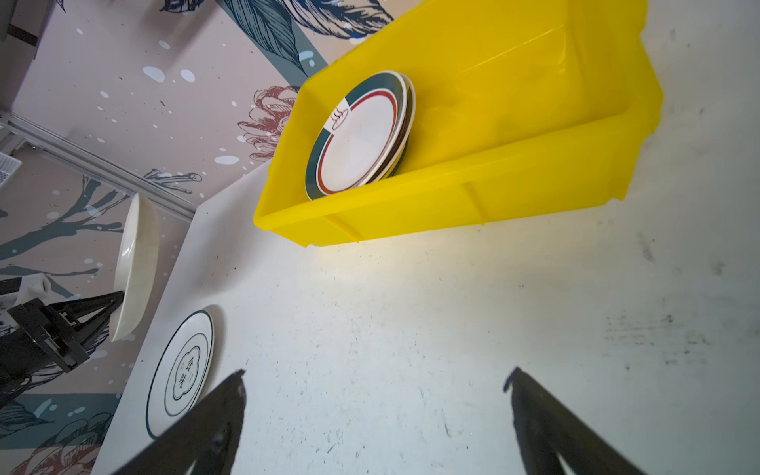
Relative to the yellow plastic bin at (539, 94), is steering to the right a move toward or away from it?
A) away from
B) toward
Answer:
B
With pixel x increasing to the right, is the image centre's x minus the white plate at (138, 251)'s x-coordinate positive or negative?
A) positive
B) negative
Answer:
A
